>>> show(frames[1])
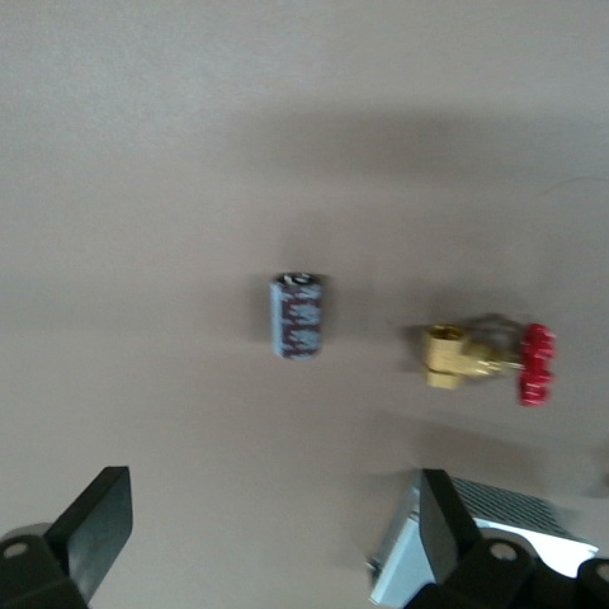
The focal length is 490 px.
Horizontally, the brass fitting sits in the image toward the right.
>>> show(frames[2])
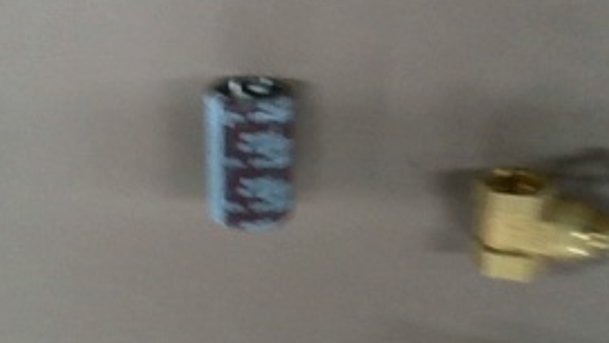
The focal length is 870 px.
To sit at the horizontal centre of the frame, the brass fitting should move left.
